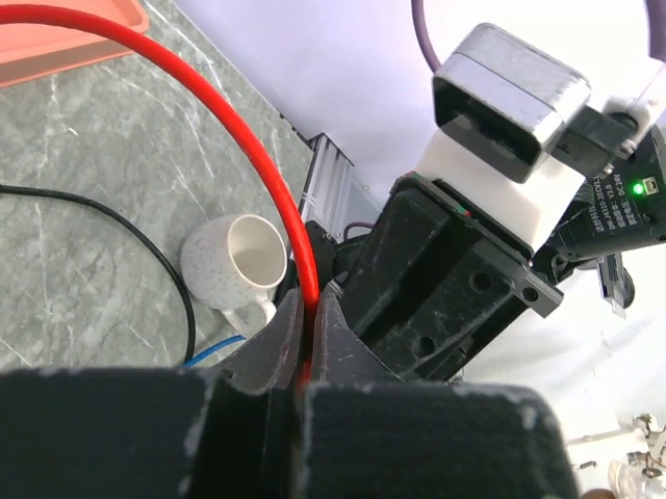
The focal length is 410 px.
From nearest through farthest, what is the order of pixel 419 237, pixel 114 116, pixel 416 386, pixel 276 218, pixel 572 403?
pixel 416 386 < pixel 419 237 < pixel 114 116 < pixel 276 218 < pixel 572 403

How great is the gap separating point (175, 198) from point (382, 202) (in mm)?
475

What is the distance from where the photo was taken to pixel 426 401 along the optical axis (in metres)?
0.033

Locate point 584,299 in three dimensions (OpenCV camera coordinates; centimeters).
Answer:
(73.9, 14.0, 118.1)

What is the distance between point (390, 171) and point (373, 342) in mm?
636

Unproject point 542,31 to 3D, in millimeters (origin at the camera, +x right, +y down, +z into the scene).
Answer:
(283, -296, 540)

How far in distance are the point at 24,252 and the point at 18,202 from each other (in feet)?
0.139

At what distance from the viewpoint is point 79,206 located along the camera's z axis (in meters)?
0.366

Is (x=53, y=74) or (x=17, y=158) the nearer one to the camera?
(x=17, y=158)

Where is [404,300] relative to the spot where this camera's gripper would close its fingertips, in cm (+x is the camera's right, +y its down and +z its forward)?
(3.6, 0.3, 1.9)

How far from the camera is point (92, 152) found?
1.274ft

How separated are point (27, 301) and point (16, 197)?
8.7 cm

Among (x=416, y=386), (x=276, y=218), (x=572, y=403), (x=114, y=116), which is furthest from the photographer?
(x=572, y=403)

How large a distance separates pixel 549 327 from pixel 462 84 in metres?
1.390

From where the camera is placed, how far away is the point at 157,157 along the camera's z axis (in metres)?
0.446

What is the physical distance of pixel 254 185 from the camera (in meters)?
0.556

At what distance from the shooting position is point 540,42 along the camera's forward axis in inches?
21.70

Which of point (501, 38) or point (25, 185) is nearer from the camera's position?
point (501, 38)

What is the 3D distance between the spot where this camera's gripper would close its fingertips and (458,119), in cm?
8.6

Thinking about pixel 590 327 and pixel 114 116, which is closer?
pixel 114 116

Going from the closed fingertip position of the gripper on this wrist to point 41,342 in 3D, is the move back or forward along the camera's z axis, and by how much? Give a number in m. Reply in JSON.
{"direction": "forward", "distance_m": 0.166}

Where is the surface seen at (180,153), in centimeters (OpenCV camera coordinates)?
(-17.6, -11.5, 47.2)

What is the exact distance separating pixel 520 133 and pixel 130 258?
14.43 inches

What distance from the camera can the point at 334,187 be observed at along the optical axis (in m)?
0.711

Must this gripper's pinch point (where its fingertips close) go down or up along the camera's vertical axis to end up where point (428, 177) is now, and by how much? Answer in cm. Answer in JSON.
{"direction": "up", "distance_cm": 5.0}

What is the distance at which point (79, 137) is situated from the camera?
1.257ft

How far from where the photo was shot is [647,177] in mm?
193
